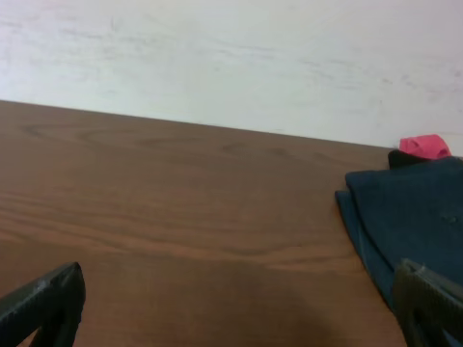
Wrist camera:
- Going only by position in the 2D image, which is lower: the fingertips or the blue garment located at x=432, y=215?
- the fingertips
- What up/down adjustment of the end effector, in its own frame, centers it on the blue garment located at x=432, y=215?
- down 0.128 metres
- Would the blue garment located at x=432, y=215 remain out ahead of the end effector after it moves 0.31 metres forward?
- no
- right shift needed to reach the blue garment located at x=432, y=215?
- yes
